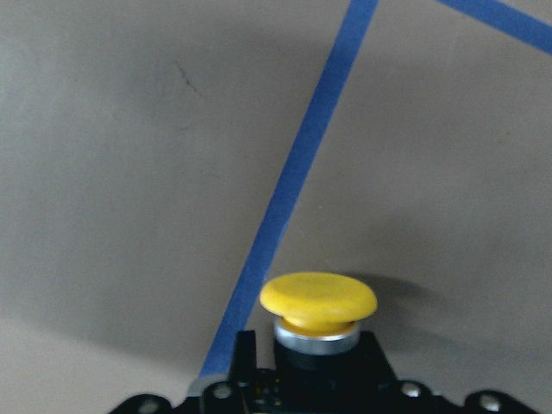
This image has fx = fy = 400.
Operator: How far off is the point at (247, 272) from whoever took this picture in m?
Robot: 0.17 m
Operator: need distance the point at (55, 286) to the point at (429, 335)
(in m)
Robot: 0.16 m
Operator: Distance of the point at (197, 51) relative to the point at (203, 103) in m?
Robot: 0.02 m
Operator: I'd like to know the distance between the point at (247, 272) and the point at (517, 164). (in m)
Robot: 0.12 m
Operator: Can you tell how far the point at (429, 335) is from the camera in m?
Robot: 0.17 m
